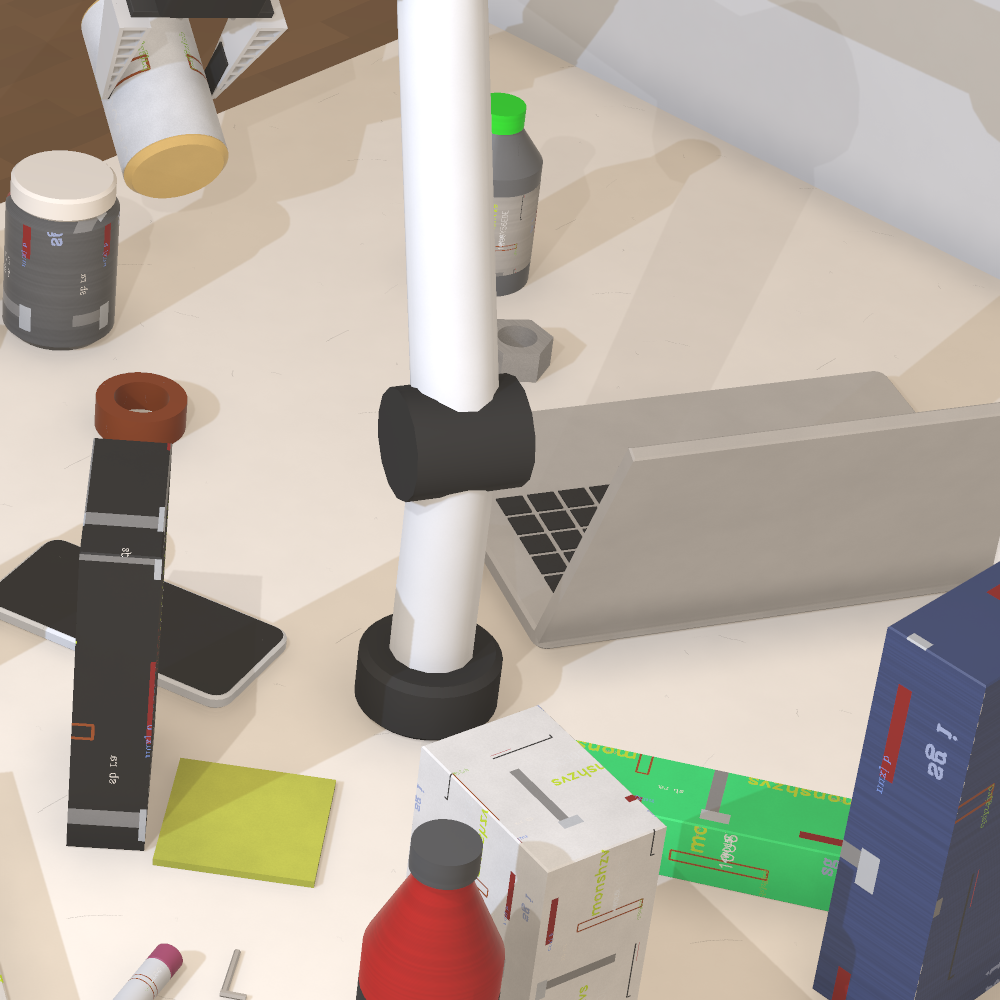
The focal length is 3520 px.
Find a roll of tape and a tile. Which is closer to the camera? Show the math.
Roll of tape: pixel (143, 397), depth ≈ 204.4 cm
Tile: pixel (245, 823), depth ≈ 174.7 cm
Depths: 174.7 < 204.4
Closer to the camera: tile
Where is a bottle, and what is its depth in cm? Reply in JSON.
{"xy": [435, 926], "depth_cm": 146.2}
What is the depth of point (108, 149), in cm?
394.0
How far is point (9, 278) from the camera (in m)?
2.073
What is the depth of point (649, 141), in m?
2.381
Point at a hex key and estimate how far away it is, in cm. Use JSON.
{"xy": [229, 977], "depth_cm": 165.6}
